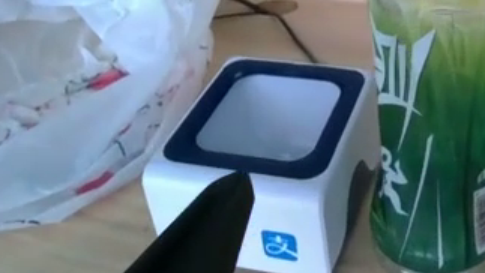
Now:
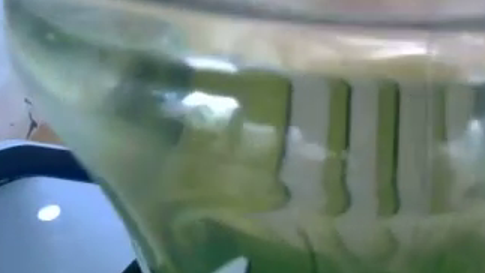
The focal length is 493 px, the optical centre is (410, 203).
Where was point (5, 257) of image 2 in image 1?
[255, 112]
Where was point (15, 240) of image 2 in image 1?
[257, 105]
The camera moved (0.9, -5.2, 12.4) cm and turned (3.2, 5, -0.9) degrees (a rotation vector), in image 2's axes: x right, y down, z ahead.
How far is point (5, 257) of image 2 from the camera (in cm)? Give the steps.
In image 1: (255, 112)
Lens distortion: too large to triangulate
Depth by eye ≈ 14.0 cm
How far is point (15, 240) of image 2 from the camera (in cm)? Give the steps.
In image 1: (257, 105)
Lens distortion: small
Without the rotation = (257, 105) rotated by (-3.2, -5, 0.9) degrees = (212, 128)
Disparity in x = 212 − 15 = 197 px
Pixels from centre = 212 − 410 = -198 px
Depth = (focal length × move right − pixels from centre × move ahead) ÷ disparity = (493 × 0.9 − (-198) × 12.4) ÷ 197 = (443.7 − (-2455.2)) ÷ 197 = 2898.9 ÷ 197 = 14.7 cm
